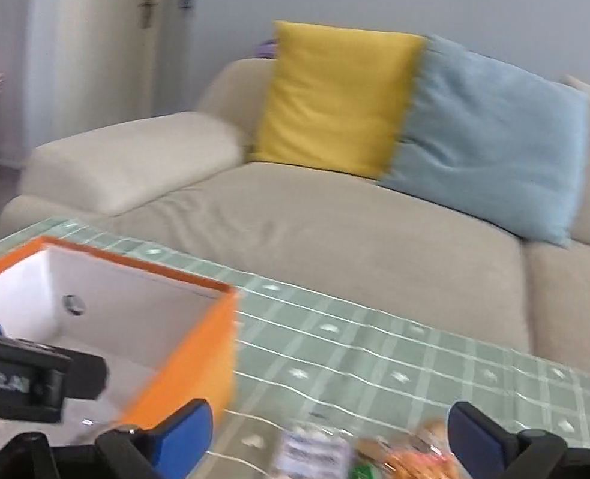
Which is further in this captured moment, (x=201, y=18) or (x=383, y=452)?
(x=201, y=18)

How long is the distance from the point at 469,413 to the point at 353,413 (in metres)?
0.29

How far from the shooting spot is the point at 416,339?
49.9cm

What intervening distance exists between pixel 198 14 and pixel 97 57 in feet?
3.82

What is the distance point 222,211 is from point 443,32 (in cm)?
90.6

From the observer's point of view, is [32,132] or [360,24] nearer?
[360,24]

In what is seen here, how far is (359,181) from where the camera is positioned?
101.9cm

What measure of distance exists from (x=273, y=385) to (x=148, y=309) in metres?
0.13

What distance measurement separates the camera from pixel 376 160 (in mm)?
1058

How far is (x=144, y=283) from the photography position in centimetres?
36.4

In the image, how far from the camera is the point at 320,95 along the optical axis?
109.3 cm

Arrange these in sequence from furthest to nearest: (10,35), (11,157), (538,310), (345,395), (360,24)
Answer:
(11,157) > (10,35) > (360,24) > (538,310) > (345,395)

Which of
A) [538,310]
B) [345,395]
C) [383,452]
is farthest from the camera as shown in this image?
[538,310]

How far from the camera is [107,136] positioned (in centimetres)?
96.0

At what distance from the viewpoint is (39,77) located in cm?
195.7

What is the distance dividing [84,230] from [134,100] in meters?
2.38

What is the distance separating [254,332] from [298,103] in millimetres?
778

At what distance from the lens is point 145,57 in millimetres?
2718

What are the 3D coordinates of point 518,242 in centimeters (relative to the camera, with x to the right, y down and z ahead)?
(46.2, -0.4, 85.9)

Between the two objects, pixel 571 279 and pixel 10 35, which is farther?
pixel 10 35

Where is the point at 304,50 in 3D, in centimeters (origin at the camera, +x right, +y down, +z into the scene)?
(1.7, -49.1, 109.6)

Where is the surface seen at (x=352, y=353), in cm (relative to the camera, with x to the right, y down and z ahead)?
(6.0, 12.0, 46.3)

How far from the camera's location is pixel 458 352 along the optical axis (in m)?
0.48
